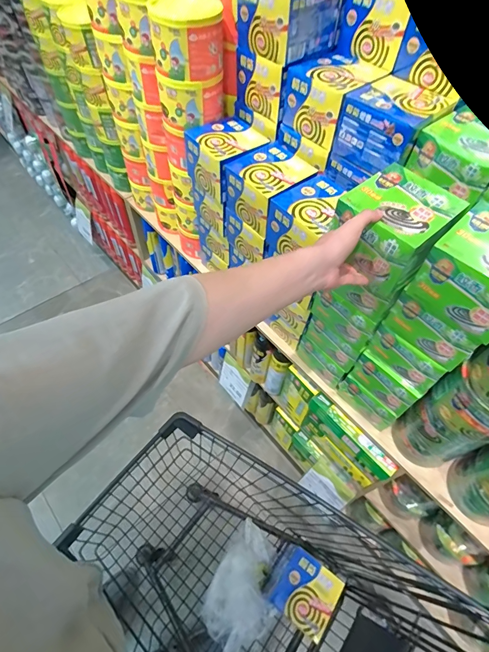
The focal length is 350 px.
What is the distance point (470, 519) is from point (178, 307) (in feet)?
2.607

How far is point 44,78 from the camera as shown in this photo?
1316 mm

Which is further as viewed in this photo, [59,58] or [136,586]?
[59,58]

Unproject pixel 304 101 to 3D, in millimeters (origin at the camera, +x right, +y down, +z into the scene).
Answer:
(114, -428, 672)

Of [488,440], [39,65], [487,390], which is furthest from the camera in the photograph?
[39,65]

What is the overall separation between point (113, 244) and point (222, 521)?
4.753ft

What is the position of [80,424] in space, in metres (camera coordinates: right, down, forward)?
(-0.127, 0.076, 0.273)

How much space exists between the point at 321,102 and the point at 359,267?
0.327 metres

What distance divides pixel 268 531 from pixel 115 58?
1.319 m

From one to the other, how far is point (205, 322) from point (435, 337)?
40.6cm

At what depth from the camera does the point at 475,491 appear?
73.3 centimetres

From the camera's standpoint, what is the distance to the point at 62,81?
3.947 feet

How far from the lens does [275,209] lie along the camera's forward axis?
0.662m

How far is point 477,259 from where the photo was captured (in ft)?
1.465

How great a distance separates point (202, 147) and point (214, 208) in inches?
5.38

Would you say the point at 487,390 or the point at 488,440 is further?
the point at 488,440

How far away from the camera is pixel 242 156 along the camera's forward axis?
72.6cm

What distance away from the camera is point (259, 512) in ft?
3.300

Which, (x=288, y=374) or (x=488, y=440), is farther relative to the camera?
(x=288, y=374)

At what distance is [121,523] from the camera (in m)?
0.918

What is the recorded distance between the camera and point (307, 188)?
66.9 cm

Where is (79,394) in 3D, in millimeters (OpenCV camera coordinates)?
(-120, 50, 257)

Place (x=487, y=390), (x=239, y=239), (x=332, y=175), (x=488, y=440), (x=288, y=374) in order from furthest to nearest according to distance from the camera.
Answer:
(x=288, y=374) > (x=239, y=239) > (x=332, y=175) > (x=488, y=440) > (x=487, y=390)
